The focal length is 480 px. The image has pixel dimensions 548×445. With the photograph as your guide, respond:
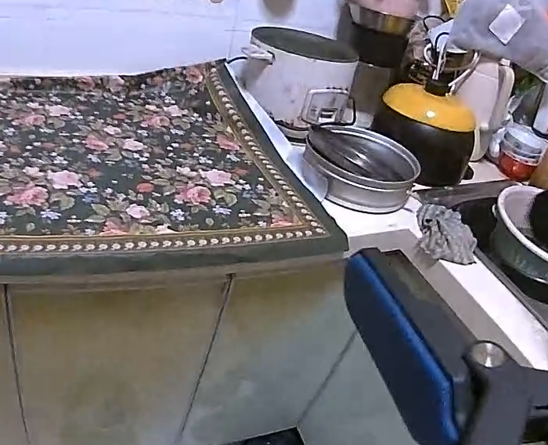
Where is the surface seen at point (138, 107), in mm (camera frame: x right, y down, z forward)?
(-290, -246, 986)

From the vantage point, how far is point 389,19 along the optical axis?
1.039 m

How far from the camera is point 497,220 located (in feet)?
2.904

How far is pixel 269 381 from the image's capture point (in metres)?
1.003

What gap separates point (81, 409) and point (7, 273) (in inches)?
16.35

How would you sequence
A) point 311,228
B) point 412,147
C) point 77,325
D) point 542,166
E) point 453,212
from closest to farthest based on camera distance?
point 77,325, point 311,228, point 453,212, point 412,147, point 542,166

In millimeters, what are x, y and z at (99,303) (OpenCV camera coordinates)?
(-245, 124, 662)

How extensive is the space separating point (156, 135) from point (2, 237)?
0.412 m

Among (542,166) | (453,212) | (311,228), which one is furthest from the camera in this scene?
(542,166)

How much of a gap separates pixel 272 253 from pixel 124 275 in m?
0.214

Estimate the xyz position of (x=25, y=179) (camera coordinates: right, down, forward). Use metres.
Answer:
(-0.380, -0.057, 0.670)

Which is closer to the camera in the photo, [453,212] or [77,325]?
[77,325]

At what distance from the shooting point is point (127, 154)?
81.2 cm

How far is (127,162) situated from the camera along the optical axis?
789 millimetres

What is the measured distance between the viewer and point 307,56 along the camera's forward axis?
2.997 feet

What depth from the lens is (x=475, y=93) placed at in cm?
104.7

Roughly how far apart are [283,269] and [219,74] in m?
0.507

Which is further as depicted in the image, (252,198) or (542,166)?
(542,166)

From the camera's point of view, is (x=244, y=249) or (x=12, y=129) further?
(x=12, y=129)

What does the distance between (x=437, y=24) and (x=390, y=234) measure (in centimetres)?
75.1

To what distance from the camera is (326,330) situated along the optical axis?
37.54 inches

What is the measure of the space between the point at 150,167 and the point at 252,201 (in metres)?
0.185

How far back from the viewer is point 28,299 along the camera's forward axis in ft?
1.994
